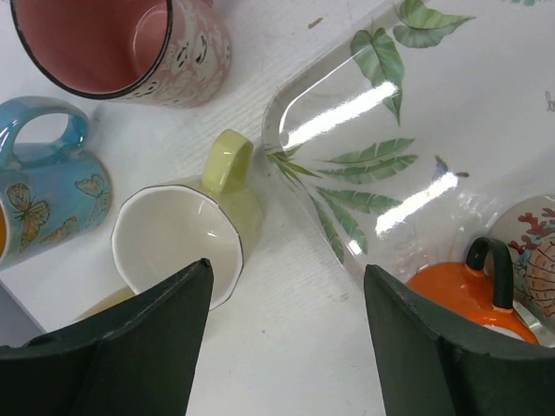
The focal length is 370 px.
If you cut the photo vertically between the green mug at (173, 224) and the orange mug at (459, 286), would the orange mug at (459, 286) be on the right-hand piece?

Yes

If a banner gradually covered the image from the bottom up, which of the yellow handle or the pink mug at (148, 52) would be hidden first?

The yellow handle

From the camera's view, the yellow handle is not on which side of the orange mug at (459, 286): right or left?

Right

If a waterline drawn on the image rose steadily from its bottom edge, which of the yellow handle or the orange mug at (459, 286) would it reach first?

The orange mug

